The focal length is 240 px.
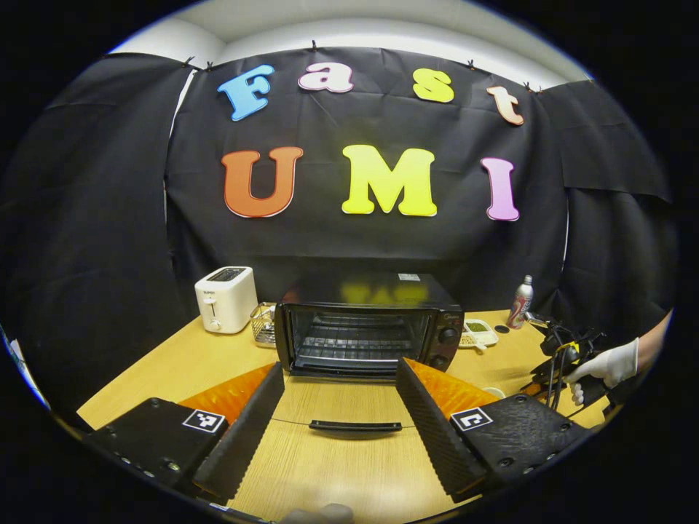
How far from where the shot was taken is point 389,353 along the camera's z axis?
0.44 metres

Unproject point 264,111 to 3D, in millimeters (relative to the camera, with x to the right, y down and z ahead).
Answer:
(-319, -664, 675)

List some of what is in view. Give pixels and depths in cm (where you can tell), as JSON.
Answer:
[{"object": "small wire basket", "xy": [263, 324]}, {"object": "white toaster", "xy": [226, 298], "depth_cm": 50.8}, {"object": "black electric oven", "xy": [369, 327], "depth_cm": 54.2}]

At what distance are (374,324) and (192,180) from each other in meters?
0.86

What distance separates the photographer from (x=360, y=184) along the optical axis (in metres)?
0.75

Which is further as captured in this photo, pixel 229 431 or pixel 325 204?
pixel 325 204

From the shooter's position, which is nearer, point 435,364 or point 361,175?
point 435,364

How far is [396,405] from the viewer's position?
33.0 centimetres

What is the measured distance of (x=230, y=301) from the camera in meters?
0.52

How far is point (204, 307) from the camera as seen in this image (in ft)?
1.64

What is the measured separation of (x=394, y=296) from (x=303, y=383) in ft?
0.85

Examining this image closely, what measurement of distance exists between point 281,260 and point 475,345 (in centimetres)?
66.5

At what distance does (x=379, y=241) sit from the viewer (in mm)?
783

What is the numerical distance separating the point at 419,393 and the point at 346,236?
0.70 metres

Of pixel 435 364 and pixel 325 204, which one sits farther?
pixel 325 204

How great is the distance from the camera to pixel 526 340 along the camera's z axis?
48.0cm

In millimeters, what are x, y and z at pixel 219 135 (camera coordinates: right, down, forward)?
(-499, -566, 675)

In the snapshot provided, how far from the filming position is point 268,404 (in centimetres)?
9.9
